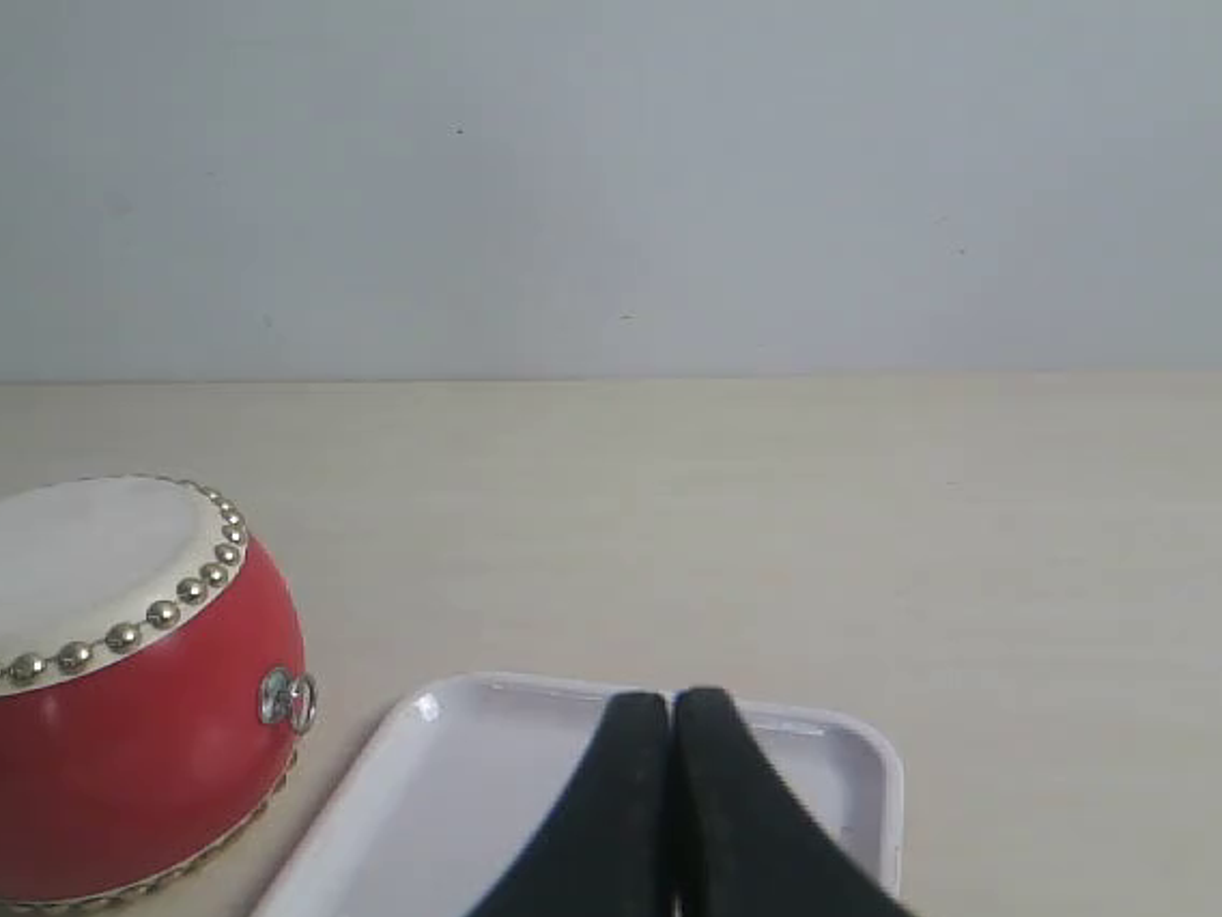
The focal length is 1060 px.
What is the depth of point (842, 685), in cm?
43.0
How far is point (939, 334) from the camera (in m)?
0.678
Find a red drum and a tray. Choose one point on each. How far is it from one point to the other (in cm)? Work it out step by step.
Red drum: pixel (140, 689), depth ≈ 32.0 cm
Tray: pixel (470, 758), depth ≈ 40.3 cm
Difference in the image plane ≈ 9.4 cm
Depth difference = 40.3 − 32.0 = 8.3 cm
Distance = √(difference in the image plane² + depth difference²) = √(9.4² + 8.3²) = 12.5 cm
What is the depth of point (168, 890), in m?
0.360
